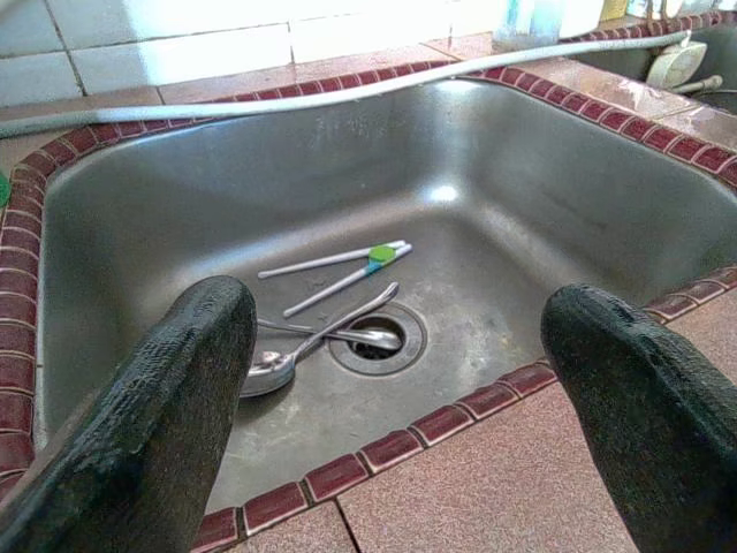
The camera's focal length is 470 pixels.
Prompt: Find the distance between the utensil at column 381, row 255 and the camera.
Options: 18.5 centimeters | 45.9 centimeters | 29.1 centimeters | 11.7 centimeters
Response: 45.9 centimeters

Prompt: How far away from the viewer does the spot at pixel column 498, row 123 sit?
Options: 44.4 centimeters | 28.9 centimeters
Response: 44.4 centimeters

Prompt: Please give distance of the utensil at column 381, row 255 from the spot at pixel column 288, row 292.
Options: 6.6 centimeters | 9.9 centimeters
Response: 9.9 centimeters

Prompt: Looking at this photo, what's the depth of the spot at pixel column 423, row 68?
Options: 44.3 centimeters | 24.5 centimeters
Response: 44.3 centimeters

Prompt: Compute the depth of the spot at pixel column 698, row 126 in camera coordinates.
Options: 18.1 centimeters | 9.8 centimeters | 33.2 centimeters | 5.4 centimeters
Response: 33.2 centimeters

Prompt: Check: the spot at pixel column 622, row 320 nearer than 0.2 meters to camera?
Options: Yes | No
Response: Yes

